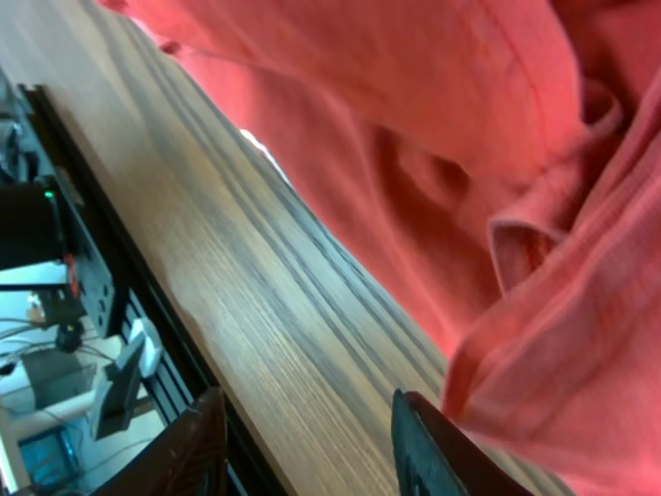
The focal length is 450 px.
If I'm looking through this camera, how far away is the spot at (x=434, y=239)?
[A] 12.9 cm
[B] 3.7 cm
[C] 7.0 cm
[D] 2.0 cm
A

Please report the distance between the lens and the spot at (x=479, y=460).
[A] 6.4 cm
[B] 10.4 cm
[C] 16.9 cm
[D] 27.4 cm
A

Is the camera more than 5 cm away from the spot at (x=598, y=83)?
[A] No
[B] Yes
B

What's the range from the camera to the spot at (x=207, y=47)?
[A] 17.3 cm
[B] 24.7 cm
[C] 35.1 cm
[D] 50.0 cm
A

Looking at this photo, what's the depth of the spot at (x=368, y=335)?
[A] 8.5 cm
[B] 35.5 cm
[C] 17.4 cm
C

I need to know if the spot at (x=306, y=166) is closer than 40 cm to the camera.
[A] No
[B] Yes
B

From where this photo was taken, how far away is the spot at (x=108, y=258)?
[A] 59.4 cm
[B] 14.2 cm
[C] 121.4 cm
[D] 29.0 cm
D

